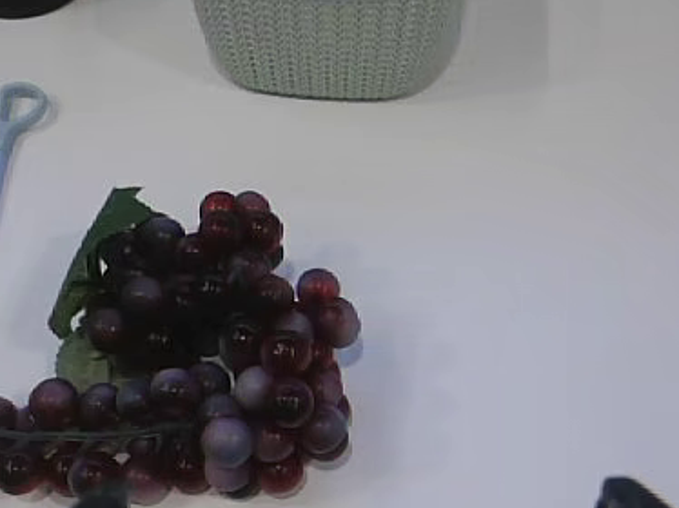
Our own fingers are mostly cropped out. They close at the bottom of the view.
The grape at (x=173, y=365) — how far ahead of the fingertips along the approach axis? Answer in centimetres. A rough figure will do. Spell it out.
Twenty-three centimetres

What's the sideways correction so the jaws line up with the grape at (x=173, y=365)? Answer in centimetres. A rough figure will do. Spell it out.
Left by seven centimetres

